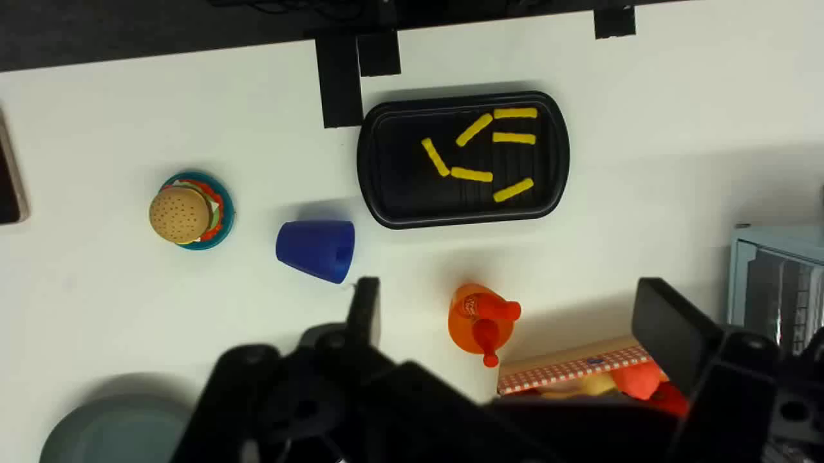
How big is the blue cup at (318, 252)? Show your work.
Physical size ≈ 9.3 cm
Opposite edges: (276, 252), (353, 252)
Size in pixels = 353 - 276 = 77 px
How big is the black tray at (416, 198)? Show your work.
Physical size ≈ 25.8 cm
Opposite edges: (357, 168), (568, 152)
Size in pixels = √((568 - 357)² + (168 - 152)²) = 212 px
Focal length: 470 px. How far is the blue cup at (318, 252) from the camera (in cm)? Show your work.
Depth = focal length · physical size / size in pixels = 470 · 9.3 / 77 = 56.8 cm
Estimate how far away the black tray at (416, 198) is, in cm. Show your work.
Depth = focal length · physical size / size in pixels = 470 · 25.8 / 212 = 57.2 cm
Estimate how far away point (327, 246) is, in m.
0.55
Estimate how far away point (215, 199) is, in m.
0.57
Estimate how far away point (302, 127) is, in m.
0.58
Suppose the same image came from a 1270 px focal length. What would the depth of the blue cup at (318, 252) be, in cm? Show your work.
Depth = focal length · physical size / size in pixels = 1270 · 9.3 / 77 = 153.4 cm
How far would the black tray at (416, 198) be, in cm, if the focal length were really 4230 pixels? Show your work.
Depth = focal length · physical size / size in pixels = 4230 · 25.8 / 212 = 514.8 cm
